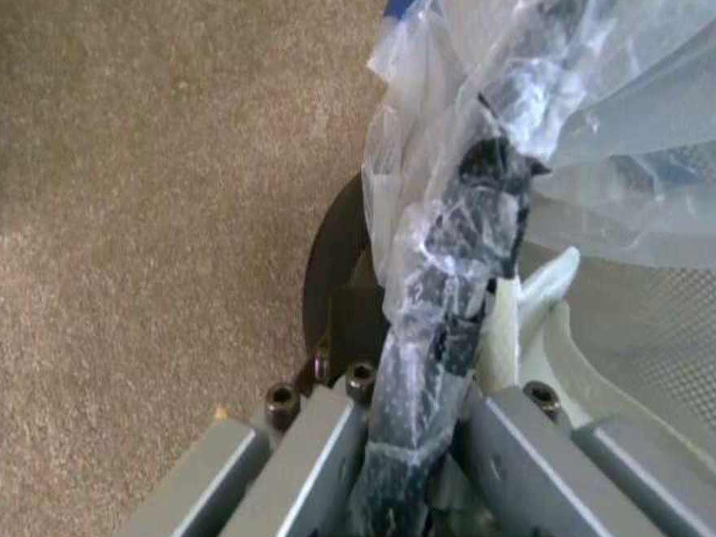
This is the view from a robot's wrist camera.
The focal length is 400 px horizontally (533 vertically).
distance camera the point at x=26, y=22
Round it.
32 centimeters
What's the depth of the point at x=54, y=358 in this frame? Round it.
28 centimeters
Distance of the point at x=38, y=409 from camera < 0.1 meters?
no
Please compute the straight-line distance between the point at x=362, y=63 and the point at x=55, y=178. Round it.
28 centimeters
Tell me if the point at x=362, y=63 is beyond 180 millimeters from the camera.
yes
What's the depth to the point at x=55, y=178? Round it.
30 centimeters
